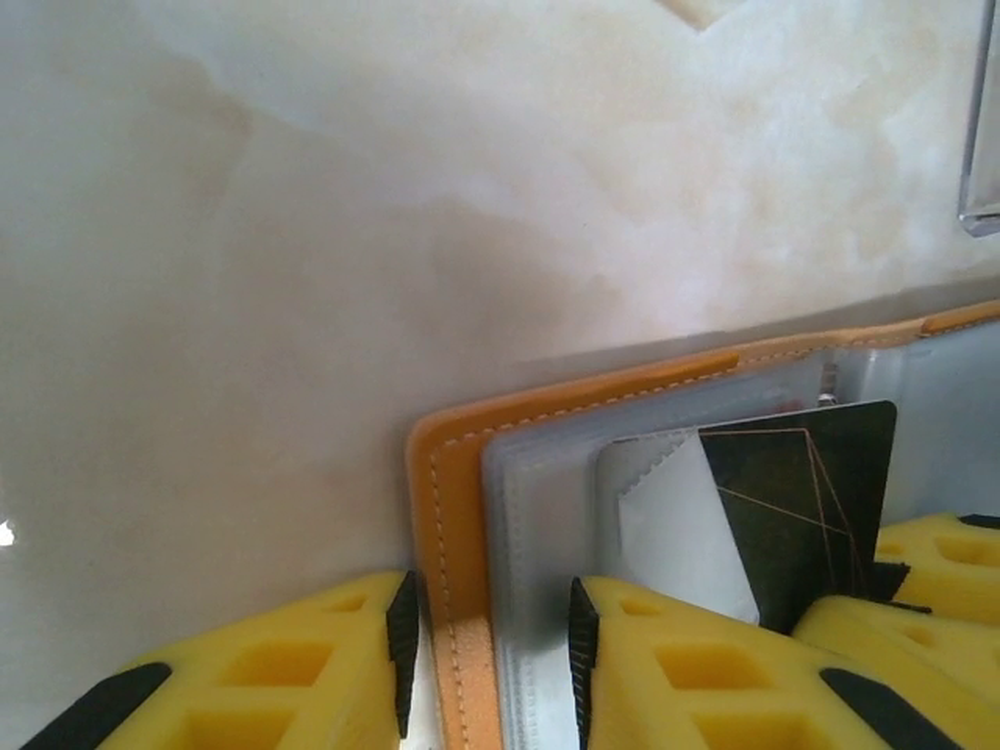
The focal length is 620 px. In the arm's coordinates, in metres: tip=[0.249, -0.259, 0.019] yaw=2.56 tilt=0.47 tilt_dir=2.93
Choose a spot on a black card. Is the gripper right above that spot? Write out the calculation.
Black card: at (800, 477)
Spot straight below the gripper: (494, 604)
Gap right in the image ~ 0.051 m
Gap up in the image ~ 0.015 m
Image right, in the arm's axes = (cos(yaw), sin(yaw)) = (cos(2.56), sin(2.56)) = (-0.836, 0.549)
Image up, in the arm's axes = (-sin(yaw), cos(yaw)) = (-0.549, -0.836)
Move = gap right * image right + gap up * image up = 0.051 * (-0.836, 0.549) + 0.015 * (-0.549, -0.836) = (-0.051, 0.015) m
Target = tip + move = (0.249, -0.259) + (-0.051, 0.015) = (0.198, -0.244) m
Distance to move = sqrt((-0.051)**2 + 0.015**2) = 0.053 m
Lined up (within 0.02 m)? 0.053 >= 0.02, so no
